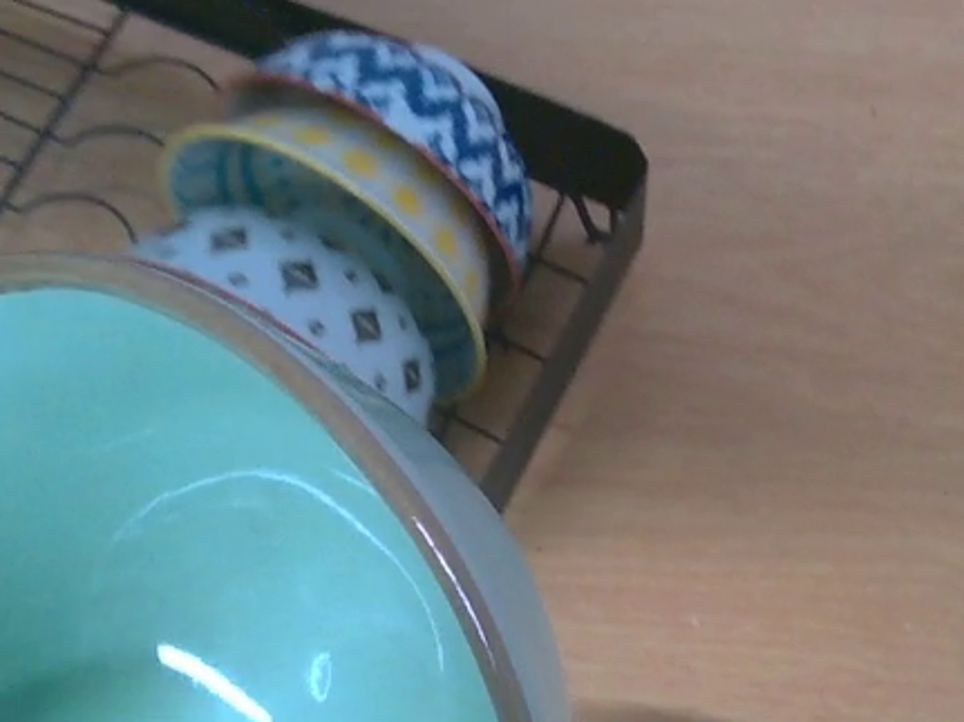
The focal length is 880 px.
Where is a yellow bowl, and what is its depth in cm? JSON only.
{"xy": [320, 159], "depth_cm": 24.0}
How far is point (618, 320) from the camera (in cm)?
35.4
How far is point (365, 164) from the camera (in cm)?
24.8
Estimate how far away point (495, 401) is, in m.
0.349
